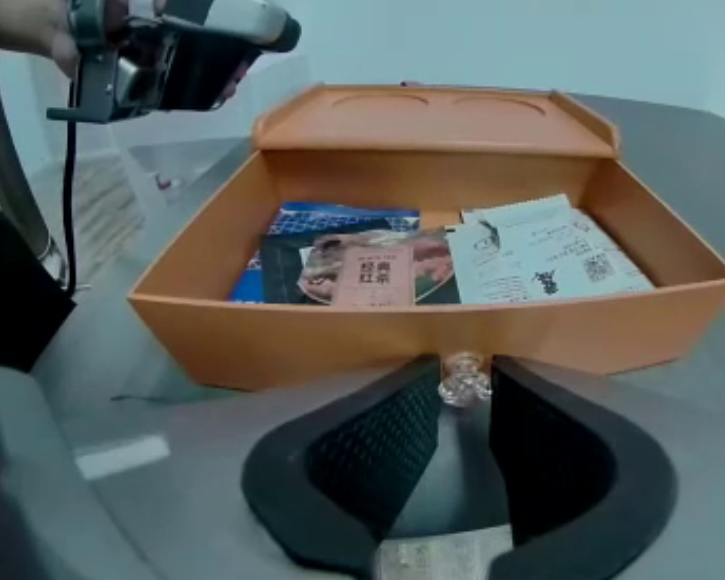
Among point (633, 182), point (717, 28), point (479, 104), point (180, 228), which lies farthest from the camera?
point (717, 28)

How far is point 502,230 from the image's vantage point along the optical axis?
17.8 cm

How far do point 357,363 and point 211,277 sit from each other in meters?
0.092

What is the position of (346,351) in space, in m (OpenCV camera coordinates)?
(-0.006, 0.023, 0.124)

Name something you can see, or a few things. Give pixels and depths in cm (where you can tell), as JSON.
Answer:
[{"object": "small clear knob", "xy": [462, 376]}, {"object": "orange box", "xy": [323, 321], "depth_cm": 11.8}]

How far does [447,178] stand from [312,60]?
26.04 inches

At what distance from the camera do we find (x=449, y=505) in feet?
0.346

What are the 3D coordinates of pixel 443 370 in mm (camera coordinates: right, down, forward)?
(28, 30, 115)

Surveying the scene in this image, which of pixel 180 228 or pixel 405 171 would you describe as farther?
pixel 180 228

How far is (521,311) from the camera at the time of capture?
9.8 centimetres

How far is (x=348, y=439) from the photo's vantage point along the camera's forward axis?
0.249 ft

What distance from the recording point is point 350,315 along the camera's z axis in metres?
0.113

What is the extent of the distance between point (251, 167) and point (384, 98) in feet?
0.462

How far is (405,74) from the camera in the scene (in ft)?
2.069

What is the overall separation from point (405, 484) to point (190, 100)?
278 mm

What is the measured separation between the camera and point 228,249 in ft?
0.586

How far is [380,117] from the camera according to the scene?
0.210m

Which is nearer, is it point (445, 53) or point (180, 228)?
point (180, 228)
